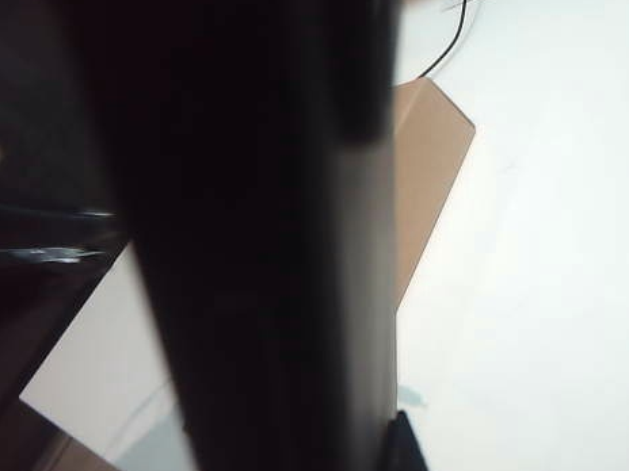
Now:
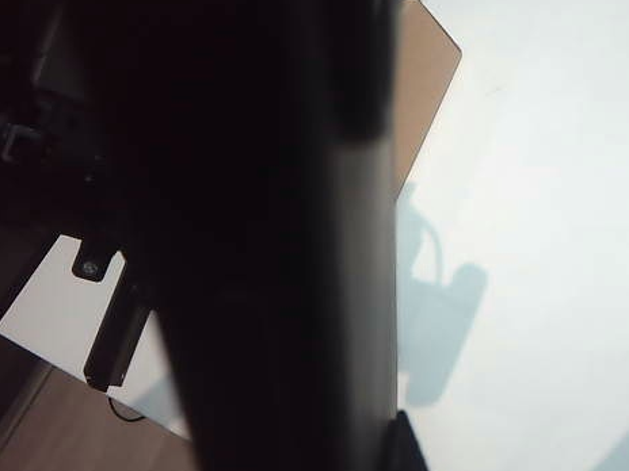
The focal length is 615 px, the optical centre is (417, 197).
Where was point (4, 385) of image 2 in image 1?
[31, 444]
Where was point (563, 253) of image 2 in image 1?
[574, 346]
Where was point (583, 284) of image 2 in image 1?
[595, 382]
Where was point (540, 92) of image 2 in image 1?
[550, 172]
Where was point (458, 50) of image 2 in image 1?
[472, 126]
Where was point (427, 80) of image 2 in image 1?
[439, 158]
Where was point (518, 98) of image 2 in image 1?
[529, 177]
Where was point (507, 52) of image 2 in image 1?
[518, 129]
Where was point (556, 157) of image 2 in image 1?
[567, 241]
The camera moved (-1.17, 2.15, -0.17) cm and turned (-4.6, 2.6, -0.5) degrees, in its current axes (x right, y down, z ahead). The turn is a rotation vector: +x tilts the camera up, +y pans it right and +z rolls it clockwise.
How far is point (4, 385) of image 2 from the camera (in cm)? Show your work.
Same point in image 1: (31, 444)
Lens distortion: small
With the camera's turn undone = (31, 444) rotated by (4.6, -2.6, 0.5) degrees = (1, 391)
Disparity in y = 391 - 385 = 6 px, too small to triangulate
Depth ≈ 230.1 cm
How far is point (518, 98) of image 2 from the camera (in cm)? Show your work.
Same point in image 1: (529, 177)
Lens distortion: small
With the camera's turn undone = (529, 177) rotated by (4.6, -2.6, 0.5) degrees = (501, 129)
Disparity in y = 129 - 98 = 31 px
Pixels from centre = 129 - 197 = -68 px
Depth = (focal length · move down - pixels from centre · move ahead) / disparity = (615 · 2.15 - (-68) · (-0.17)) / 31 = (1322.25 - 11.56) / 31 = 1310.69 / 31 = 42.3 cm
